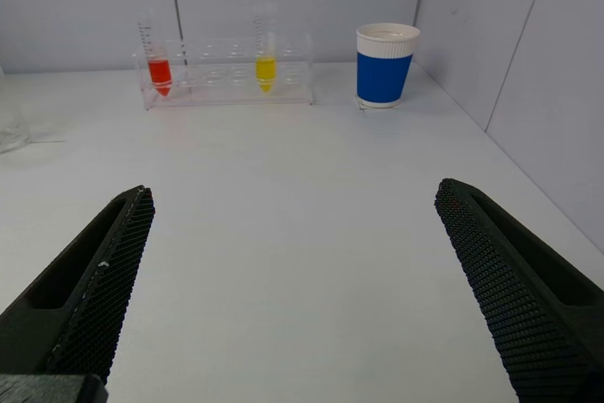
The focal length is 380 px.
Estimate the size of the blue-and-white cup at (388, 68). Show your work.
True size ≈ 10.8 cm
Edge pixels: (388, 23), (388, 107)
Size in the image = 107 - 23 = 84 px
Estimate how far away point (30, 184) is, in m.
0.391
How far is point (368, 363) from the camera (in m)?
0.225
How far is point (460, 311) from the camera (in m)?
0.251
